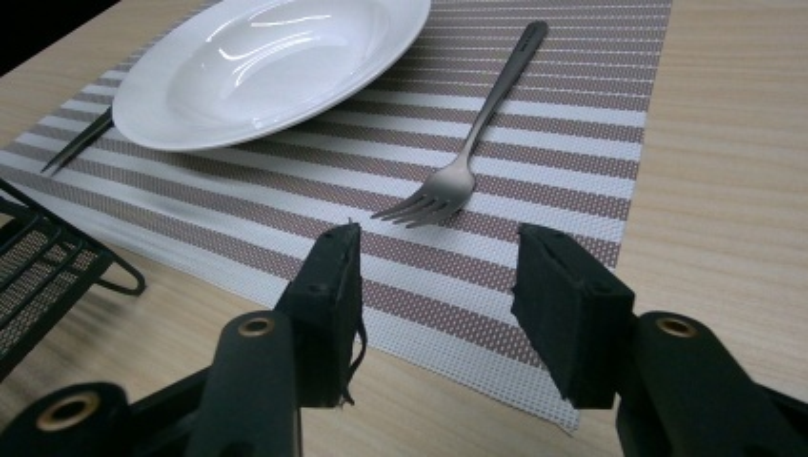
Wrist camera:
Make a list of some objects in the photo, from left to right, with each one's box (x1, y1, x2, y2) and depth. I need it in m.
- striped placemat: [0, 0, 671, 430]; 0.192 m
- black knife: [40, 107, 112, 173]; 0.317 m
- white plate: [112, 0, 431, 150]; 0.305 m
- silver fork: [372, 21, 549, 228]; 0.189 m

